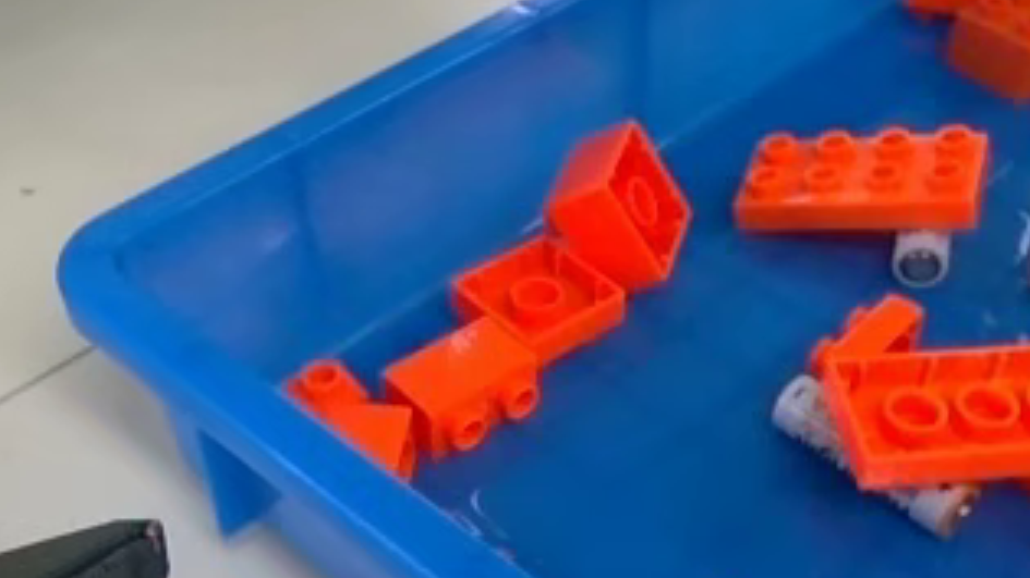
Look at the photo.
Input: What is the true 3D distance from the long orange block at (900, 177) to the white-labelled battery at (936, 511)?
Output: About 9.9 cm.
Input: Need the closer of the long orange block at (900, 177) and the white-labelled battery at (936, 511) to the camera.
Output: The white-labelled battery.
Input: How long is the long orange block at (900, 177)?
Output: About 5.7 cm.
